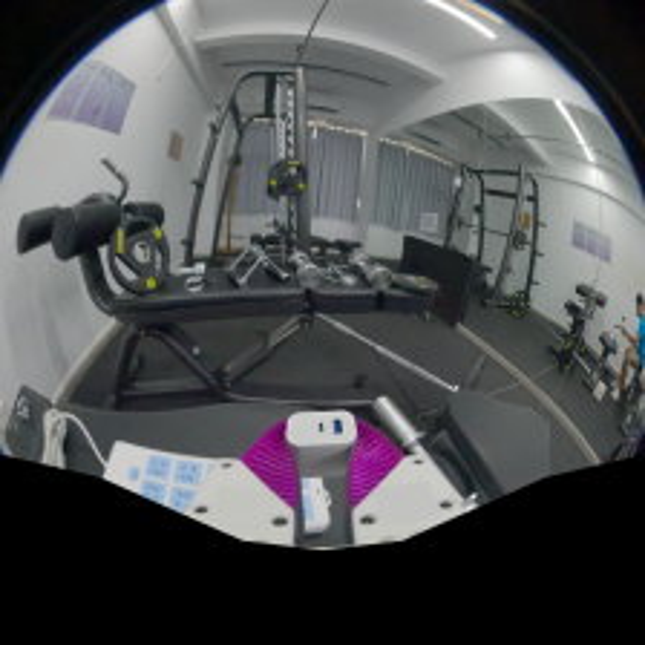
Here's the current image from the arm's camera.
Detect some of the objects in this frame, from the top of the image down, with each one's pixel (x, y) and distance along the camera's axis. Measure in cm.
gray curtain: [335, 156], 369.5 cm
black weight plate: [289, 177], 168.2 cm
gray curtain: [410, 185], 411.7 cm
black weight plate: [519, 240], 254.5 cm
black weight plate: [116, 246], 50.5 cm
silver dumbbell: [309, 274], 75.3 cm
silver dumbbell: [378, 277], 79.6 cm
black weight plate: [519, 303], 273.0 cm
white blue printed box: [168, 479], 21.5 cm

